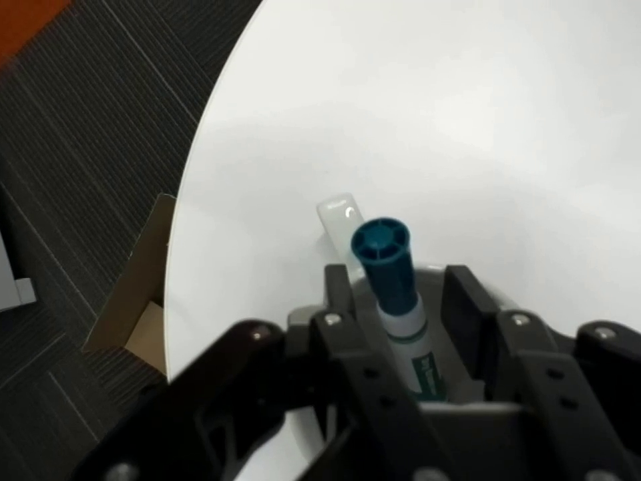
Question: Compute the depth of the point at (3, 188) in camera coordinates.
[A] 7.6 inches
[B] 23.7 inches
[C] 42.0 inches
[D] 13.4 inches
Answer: C

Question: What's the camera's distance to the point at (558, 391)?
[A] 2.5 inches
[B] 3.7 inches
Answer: B

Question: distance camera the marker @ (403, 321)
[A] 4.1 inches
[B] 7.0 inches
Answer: B

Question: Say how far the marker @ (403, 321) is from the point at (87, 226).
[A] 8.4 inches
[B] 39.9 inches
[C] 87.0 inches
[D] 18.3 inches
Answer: B

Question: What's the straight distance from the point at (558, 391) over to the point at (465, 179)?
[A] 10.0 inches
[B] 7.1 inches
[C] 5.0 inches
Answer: B

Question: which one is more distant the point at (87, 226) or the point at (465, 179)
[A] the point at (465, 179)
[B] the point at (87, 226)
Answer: B

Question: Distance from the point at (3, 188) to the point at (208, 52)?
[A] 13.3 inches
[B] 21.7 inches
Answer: B

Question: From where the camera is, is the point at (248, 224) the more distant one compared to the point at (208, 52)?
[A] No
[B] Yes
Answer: A

